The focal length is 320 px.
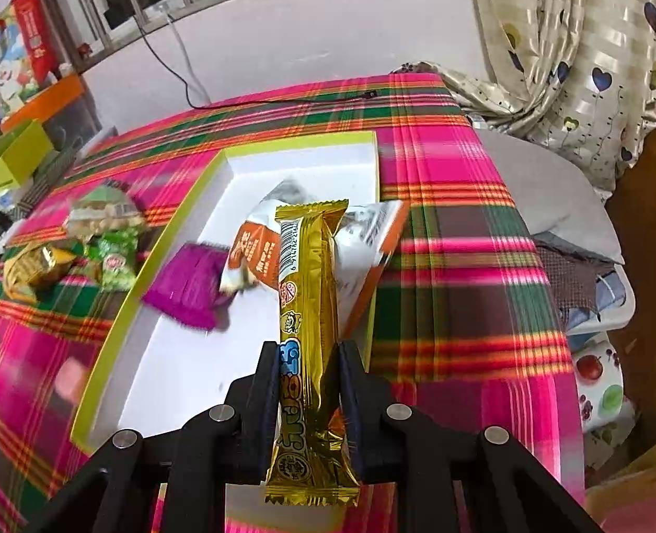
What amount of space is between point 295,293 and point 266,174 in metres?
0.20

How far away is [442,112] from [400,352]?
31.4cm

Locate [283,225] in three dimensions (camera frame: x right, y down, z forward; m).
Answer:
(-0.020, -0.018, 0.141)

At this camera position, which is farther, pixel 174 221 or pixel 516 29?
pixel 516 29

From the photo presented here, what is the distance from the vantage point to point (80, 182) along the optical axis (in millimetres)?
448

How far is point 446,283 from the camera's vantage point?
18.7cm

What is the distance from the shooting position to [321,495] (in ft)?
0.29

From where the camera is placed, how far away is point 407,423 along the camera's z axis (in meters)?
0.07

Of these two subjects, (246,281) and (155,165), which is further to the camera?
(155,165)

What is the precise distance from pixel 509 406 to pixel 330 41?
27.25 inches

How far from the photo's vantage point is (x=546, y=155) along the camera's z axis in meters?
0.53

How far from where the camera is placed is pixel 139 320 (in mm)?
186

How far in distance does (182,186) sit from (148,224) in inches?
2.43

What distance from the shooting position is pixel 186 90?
0.66 meters

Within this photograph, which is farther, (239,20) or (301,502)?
(239,20)

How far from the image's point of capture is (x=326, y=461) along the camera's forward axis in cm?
9.4

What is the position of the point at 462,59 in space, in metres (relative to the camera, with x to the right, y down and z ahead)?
(0.295, -0.438, 0.541)

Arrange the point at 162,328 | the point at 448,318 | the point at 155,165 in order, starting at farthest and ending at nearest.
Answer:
the point at 155,165, the point at 162,328, the point at 448,318

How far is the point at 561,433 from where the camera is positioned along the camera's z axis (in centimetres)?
11.3

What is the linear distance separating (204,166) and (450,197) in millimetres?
275

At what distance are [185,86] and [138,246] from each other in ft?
1.95

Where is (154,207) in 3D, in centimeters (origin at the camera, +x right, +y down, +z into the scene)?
(-18.9, -6.5, 31.2)

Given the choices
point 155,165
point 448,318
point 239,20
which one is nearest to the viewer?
point 448,318
